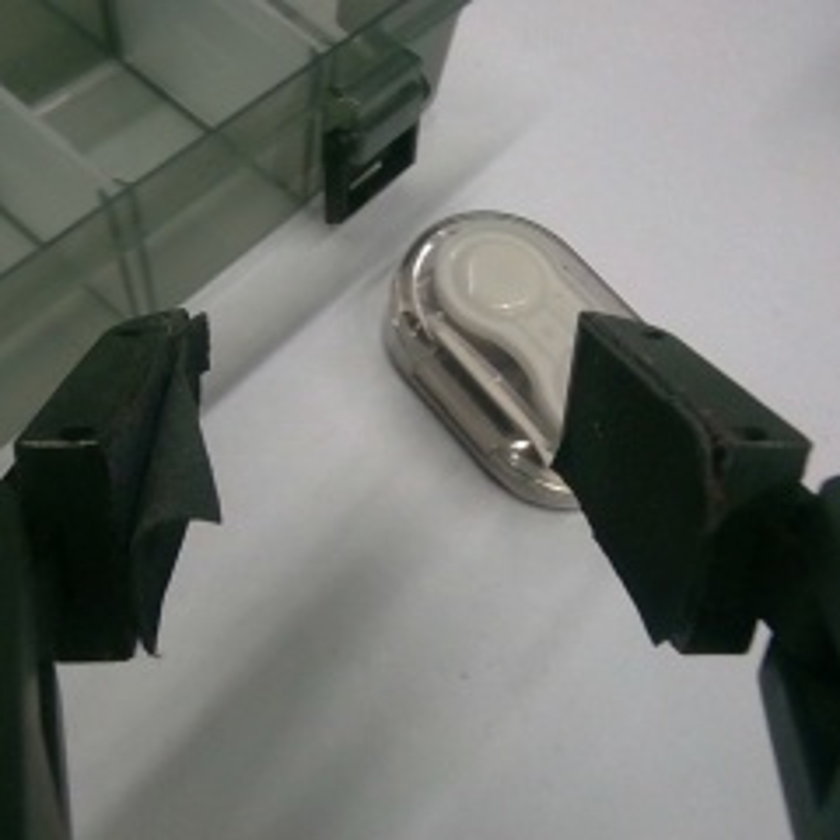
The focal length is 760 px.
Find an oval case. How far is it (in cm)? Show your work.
Pixel: (491, 344)
Opposite edges: (449, 422), (592, 278)
Span in the image = sqrt((592 - 449)**2 + (422 - 278)**2) = 203 px
Real span ~ 4.1 cm
Distance from the camera = focal length * real span / span in the image = 760 * 4.1 / 203 = 15.3 cm
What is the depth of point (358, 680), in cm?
13.4
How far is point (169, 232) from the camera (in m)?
0.13
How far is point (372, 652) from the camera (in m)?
0.14
